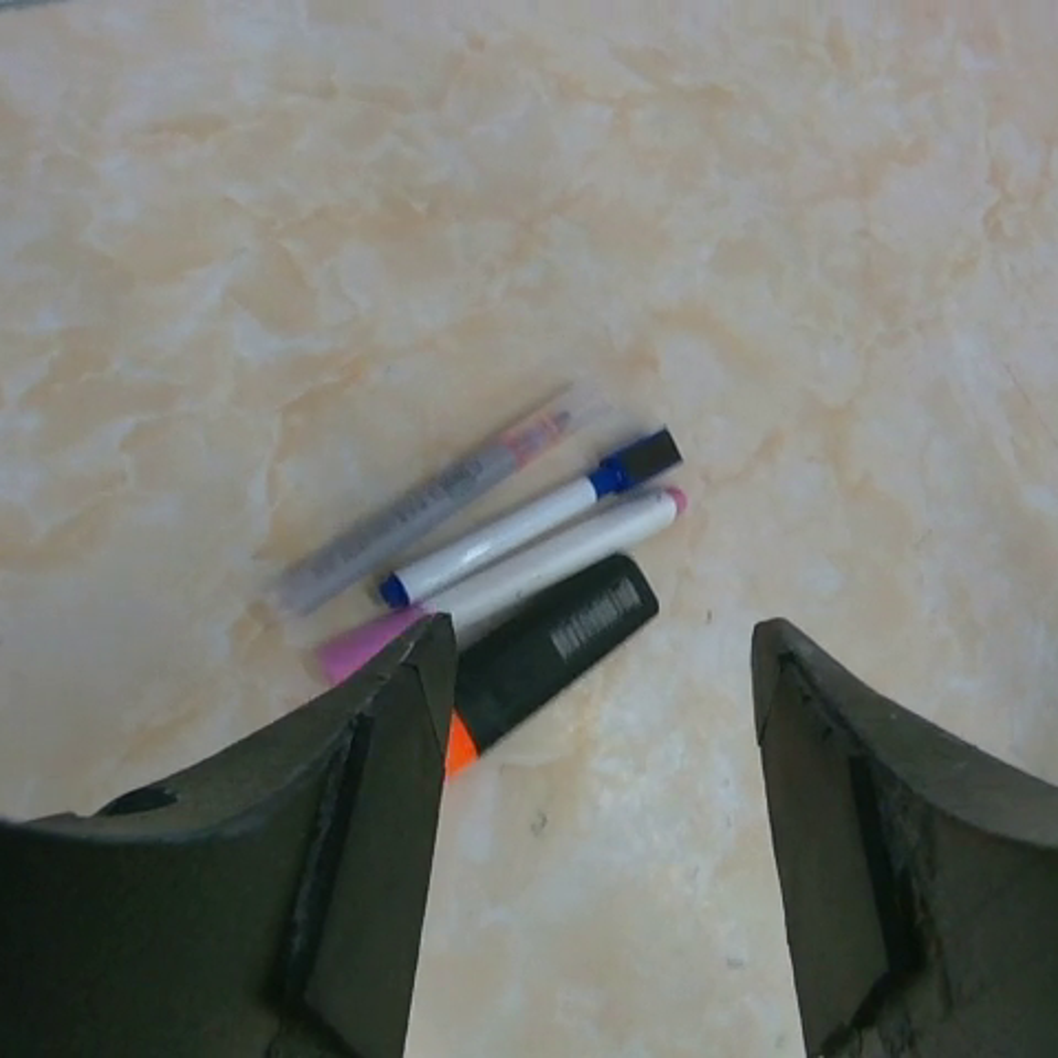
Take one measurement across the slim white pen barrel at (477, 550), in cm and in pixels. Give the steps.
True span: about 6.5 cm
Endpoints: (404, 588), (594, 490)
Span in pixels = sqrt((594 - 404)^2 + (588 - 490)^2) = 214 px
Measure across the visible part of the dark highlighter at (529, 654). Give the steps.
True span: about 2.5 cm
Endpoints: (504, 622), (559, 691)
Span in pixels = sqrt((559 - 504)^2 + (691 - 622)^2) = 88 px
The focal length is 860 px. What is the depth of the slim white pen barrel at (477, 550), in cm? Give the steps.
Depth = focal length * true span / span in pixels = 860 * 6.5 / 214 = 26.1 cm
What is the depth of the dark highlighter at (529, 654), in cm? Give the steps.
Depth = focal length * true span / span in pixels = 860 * 2.5 / 88 = 24.4 cm
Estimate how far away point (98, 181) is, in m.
0.226
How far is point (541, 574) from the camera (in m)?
0.256
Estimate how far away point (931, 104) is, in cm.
37.8
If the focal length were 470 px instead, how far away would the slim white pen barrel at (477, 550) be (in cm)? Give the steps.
Depth = focal length * true span / span in pixels = 470 * 6.5 / 214 = 14.3 cm
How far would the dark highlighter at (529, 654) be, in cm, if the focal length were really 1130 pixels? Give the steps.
Depth = focal length * true span / span in pixels = 1130 * 2.5 / 88 = 32.1 cm
